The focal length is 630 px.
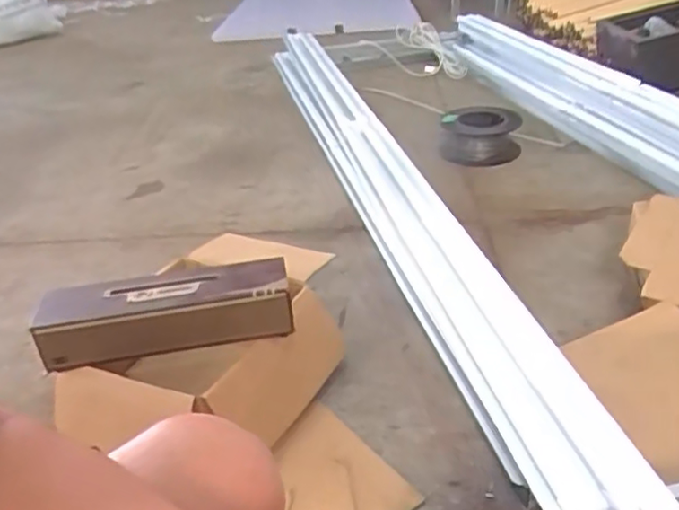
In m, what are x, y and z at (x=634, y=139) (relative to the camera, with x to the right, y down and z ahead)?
(0.856, -0.334, 1.827)

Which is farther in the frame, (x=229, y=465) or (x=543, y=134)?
(x=543, y=134)

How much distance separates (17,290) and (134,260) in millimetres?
284

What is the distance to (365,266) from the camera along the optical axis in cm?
136.6

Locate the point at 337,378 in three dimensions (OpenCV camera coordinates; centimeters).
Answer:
(-0.3, 21.2, 108.6)

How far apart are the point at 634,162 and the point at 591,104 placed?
29.7 cm

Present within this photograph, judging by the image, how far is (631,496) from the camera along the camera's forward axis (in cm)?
61.9

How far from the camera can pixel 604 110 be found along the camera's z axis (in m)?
1.912

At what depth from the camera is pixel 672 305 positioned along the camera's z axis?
1.030 meters

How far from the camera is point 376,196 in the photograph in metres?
1.516

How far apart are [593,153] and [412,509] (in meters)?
1.438

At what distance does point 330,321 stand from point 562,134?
131.0 cm

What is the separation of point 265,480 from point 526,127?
187.6 centimetres

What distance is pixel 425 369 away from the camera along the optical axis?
3.586 feet

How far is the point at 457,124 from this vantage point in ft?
6.327

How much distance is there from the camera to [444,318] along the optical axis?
0.979m

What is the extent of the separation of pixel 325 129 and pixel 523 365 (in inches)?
53.41

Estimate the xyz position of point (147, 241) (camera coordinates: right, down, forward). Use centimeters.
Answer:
(-49.6, -3.4, 163.1)

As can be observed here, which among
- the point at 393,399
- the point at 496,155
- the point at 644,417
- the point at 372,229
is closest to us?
the point at 644,417

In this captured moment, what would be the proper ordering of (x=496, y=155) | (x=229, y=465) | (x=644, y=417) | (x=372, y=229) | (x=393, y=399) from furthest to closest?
(x=496, y=155) → (x=372, y=229) → (x=393, y=399) → (x=644, y=417) → (x=229, y=465)

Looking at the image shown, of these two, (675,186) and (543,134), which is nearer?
(675,186)

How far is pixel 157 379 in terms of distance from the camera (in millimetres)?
977

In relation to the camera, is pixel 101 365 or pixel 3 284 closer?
pixel 101 365
